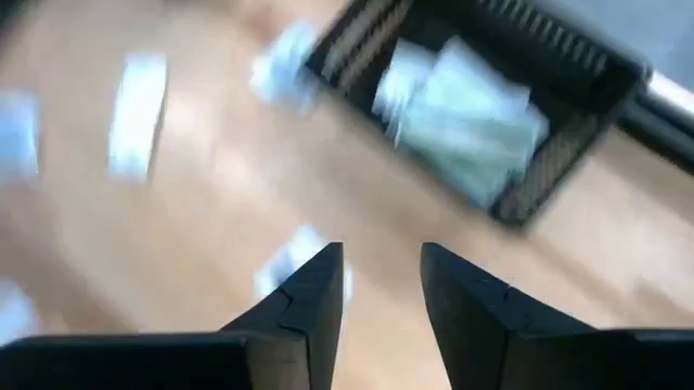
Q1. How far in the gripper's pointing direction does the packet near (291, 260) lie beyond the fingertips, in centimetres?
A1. 11 cm

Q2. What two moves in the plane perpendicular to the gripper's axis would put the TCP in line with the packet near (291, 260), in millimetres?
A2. left: 53 mm; down: 70 mm

